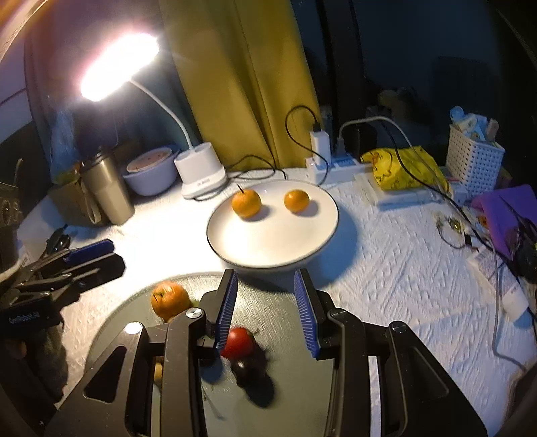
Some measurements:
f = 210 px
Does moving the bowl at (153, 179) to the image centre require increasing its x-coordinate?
Yes
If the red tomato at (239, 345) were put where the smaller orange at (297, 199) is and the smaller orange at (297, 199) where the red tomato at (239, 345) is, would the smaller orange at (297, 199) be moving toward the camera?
Yes
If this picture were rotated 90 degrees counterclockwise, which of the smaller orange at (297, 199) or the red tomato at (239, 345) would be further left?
The smaller orange
